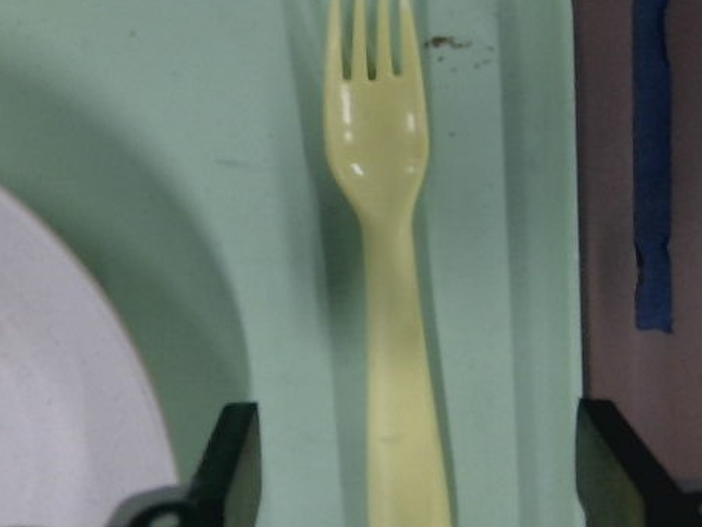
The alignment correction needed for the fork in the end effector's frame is 1 cm to the left and 7 cm up.
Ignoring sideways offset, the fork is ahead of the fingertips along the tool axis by 2 cm.
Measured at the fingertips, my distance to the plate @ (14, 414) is 10 cm.
